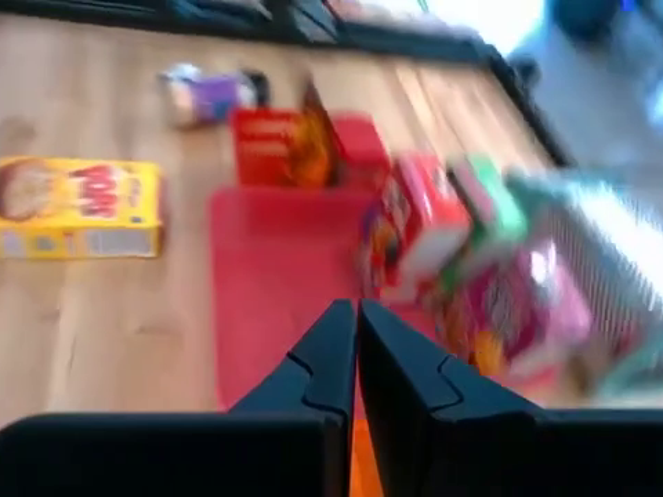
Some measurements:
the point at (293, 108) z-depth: 0.550 metres
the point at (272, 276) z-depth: 0.401 metres
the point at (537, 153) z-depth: 0.629 metres
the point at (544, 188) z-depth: 0.459 metres
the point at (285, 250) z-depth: 0.421 metres
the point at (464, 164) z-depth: 0.359 metres
